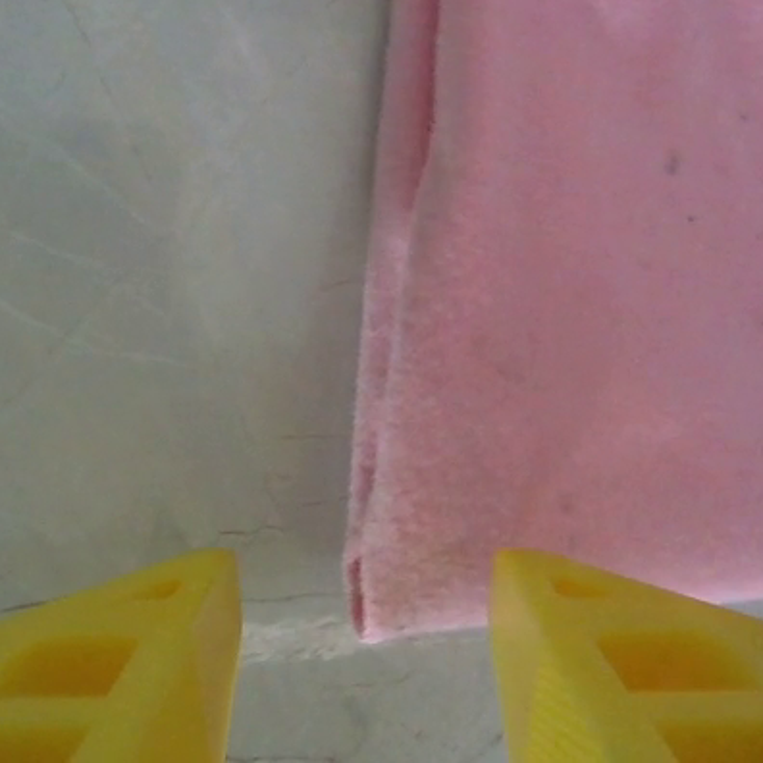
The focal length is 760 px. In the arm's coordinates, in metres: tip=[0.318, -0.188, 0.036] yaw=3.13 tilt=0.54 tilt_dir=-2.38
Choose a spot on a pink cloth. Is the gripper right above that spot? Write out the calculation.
Pink cloth: pixel (675, 334)
Spot straight below the gripper: (317, 539)
Error right in the picture ≈ 0.063 m
Error up in the picture ≈ 0.027 m
Picture right, in the arm's axes = (cos(yaw), sin(yaw)) = (cos(3.13), sin(3.13)) = (-1.000, 0.012)
Picture up, in the arm's axes = (-sin(yaw), cos(yaw)) = (-0.012, -1.000)
Move = error right × picture right + error up × picture up = 0.063 × (-1.000, 0.012) + 0.027 × (-0.012, -1.000) = (-0.063, -0.026) m
Target = tip + move = (0.318, -0.188) + (-0.063, -0.026) = (0.255, -0.214) m
Length of the move = √((-0.063)² + (-0.026)²) = 0.068 m
Lined up (within 0.02 m)? 0.068 ≥ 0.02, so no
